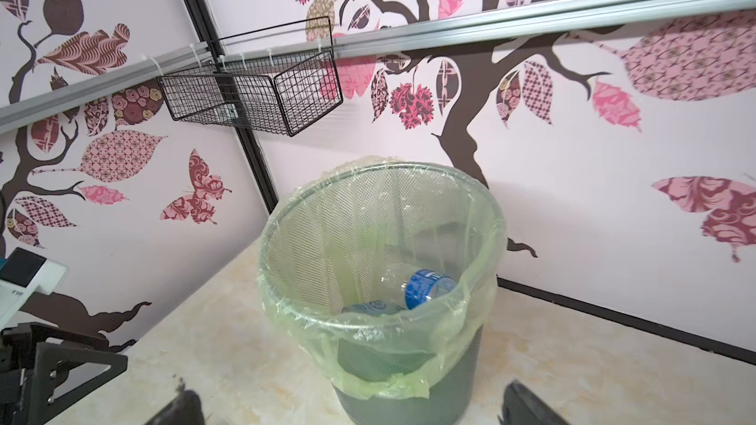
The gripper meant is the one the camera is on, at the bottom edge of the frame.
The blue label located at column 428, row 288 — how far ahead of the fingertips along the approach axis?
[a] 3.9 in [b] 2.4 in [c] 6.4 in [d] 10.4 in
d
Gripper needs to go left or right to reach the blue label located at column 428, row 288?
[a] right [b] left
a
